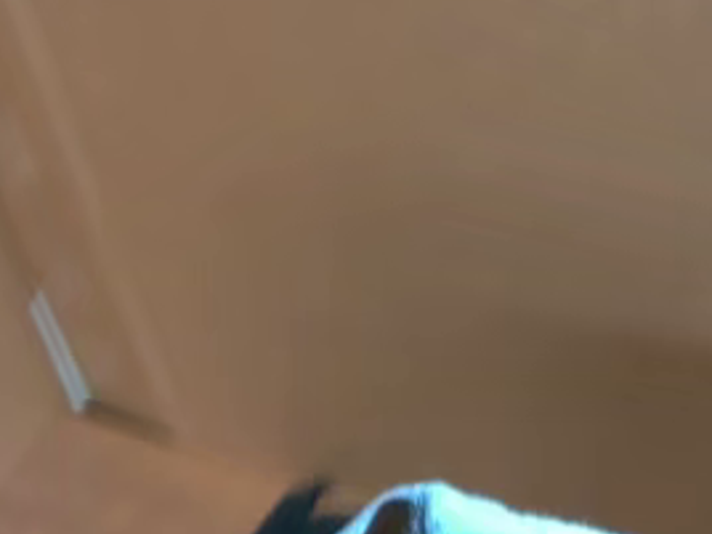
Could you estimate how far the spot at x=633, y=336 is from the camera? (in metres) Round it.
approximately 0.47 m
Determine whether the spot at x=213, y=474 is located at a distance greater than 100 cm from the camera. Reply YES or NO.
NO
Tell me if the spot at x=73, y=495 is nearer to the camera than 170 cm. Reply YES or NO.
YES
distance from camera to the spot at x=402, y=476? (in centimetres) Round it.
approximately 65 cm
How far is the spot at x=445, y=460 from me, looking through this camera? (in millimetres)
approximately 620 mm
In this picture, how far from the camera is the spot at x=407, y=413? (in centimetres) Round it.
approximately 60 cm
